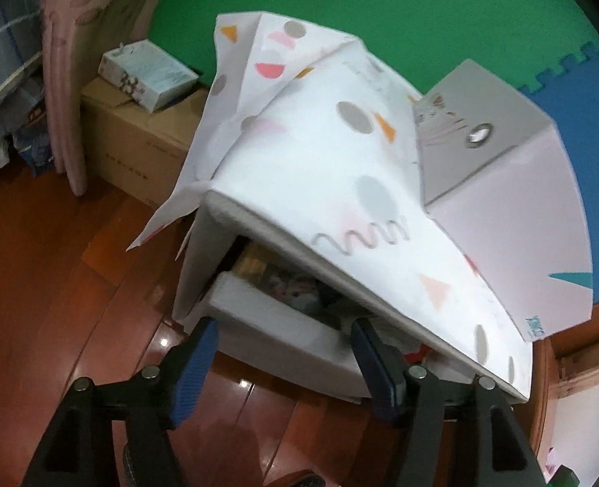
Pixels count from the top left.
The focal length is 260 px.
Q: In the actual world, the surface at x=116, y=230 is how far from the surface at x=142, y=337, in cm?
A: 23.2 centimetres
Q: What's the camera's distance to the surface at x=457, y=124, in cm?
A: 16.9 centimetres
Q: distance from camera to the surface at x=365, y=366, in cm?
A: 8.9 centimetres
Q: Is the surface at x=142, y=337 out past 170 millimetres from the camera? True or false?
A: true
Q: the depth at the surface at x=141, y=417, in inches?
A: 1.8 inches
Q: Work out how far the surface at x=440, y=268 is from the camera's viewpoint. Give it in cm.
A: 15.0 centimetres
